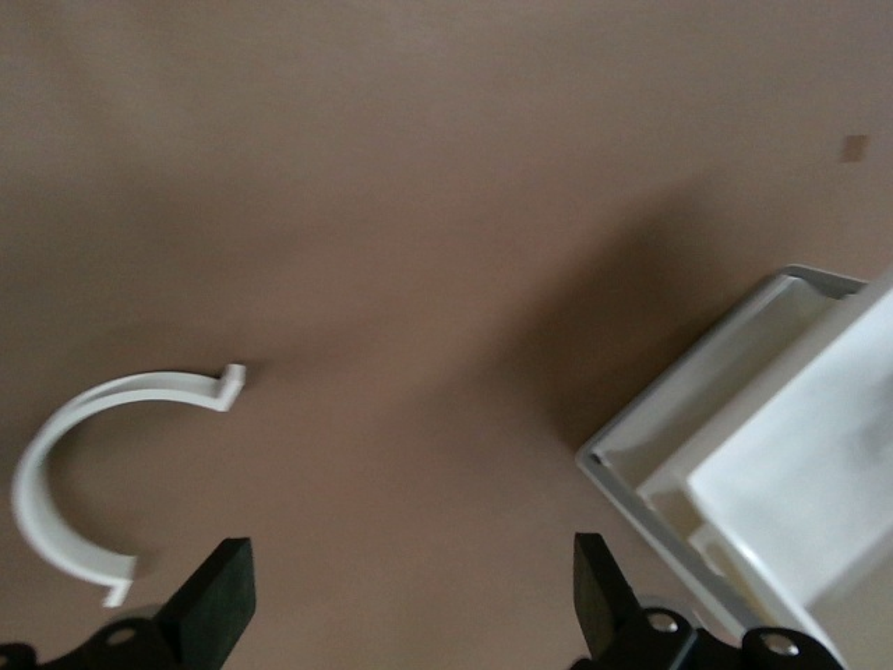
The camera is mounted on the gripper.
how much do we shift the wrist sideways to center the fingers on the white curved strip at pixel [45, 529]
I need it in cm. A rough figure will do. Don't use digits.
Twenty-six centimetres left
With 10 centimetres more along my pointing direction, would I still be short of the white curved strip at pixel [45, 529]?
Yes
